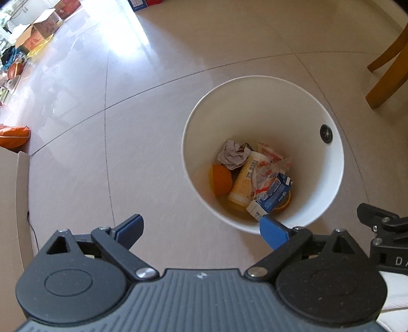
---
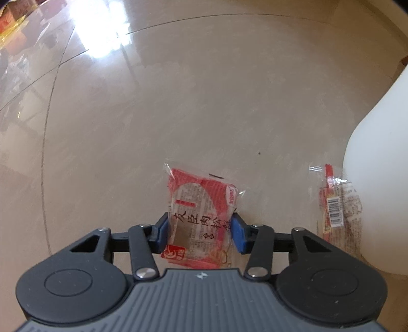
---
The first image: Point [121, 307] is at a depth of 4.1 cm.
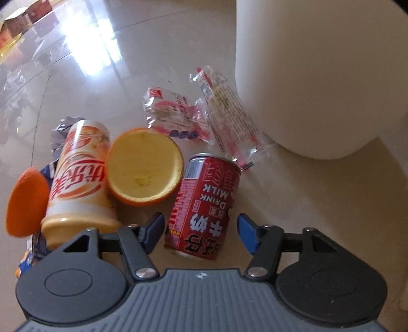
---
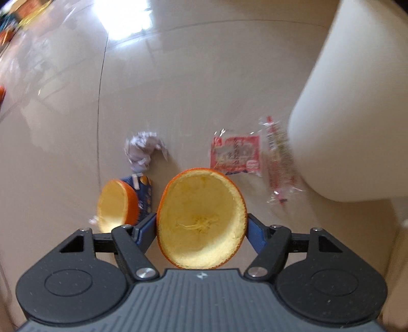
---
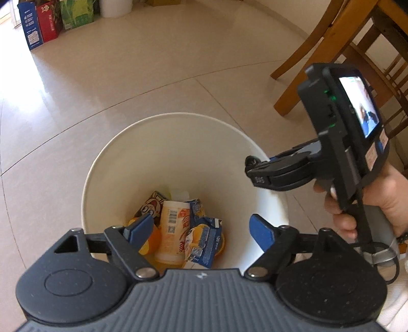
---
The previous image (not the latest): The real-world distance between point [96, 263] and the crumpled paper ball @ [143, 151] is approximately 24.7 cm.
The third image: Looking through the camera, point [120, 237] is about 8.7 cm away.
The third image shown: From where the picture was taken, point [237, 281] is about 5.7 cm away.
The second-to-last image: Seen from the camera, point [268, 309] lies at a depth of 4.2 cm.
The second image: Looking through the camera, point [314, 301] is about 4.0 cm away.
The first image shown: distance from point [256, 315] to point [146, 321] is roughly 3.0 cm
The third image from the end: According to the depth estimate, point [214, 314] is 4.3 cm from the camera.
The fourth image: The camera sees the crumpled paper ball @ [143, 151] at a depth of 29.0 cm.
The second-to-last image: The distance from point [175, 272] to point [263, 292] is 3.2 cm.
